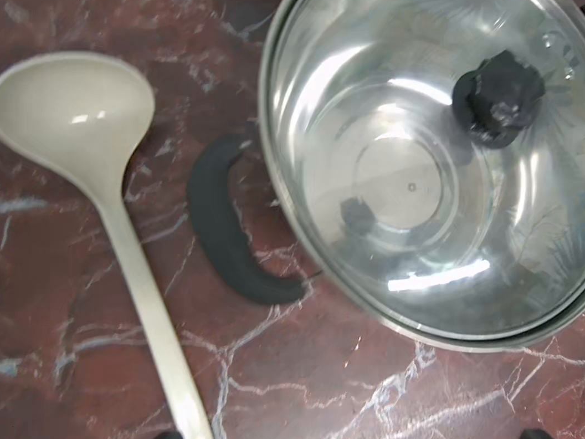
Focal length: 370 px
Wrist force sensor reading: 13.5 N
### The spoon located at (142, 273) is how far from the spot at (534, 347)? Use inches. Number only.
13.5

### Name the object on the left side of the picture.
It is a ladle with a long handle.

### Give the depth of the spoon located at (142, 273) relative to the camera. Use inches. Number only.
11.2

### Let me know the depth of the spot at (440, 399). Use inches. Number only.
11.8

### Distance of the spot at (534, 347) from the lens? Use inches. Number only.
12.5

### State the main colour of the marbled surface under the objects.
Reddish brown

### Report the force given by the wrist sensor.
The wrist force sensor reads 13.5 N.

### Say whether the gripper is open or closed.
Open, as far as visible

